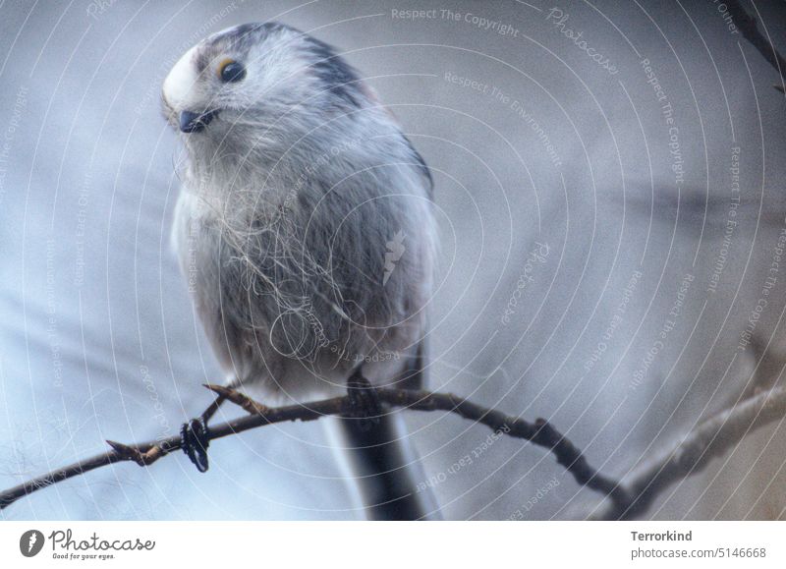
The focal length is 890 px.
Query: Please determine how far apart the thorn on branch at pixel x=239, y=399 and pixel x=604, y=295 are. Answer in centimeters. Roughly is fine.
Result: 7 cm
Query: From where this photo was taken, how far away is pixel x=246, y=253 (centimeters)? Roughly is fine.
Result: 17 cm
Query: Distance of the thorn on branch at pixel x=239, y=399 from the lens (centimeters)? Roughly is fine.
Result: 17 cm
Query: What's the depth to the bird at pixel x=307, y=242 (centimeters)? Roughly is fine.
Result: 17 cm
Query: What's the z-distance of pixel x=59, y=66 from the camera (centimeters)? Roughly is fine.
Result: 17 cm
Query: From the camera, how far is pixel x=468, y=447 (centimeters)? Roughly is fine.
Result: 17 cm
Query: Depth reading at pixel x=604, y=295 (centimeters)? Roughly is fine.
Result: 17 cm
